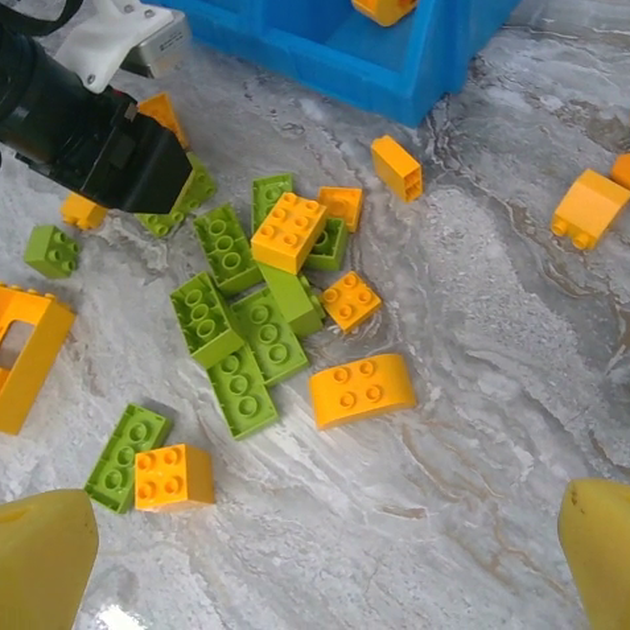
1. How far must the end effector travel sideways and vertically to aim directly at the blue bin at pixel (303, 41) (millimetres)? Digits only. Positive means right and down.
-13, -93
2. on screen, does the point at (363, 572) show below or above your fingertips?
below
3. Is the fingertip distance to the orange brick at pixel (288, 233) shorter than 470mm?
yep
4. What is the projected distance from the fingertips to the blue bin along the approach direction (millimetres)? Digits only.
368
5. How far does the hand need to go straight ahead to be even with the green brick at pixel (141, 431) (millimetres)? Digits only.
204
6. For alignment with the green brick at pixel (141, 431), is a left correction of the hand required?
yep
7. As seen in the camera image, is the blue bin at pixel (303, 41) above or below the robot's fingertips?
above
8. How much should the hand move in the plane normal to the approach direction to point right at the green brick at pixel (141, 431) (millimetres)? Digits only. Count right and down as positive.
-118, 142
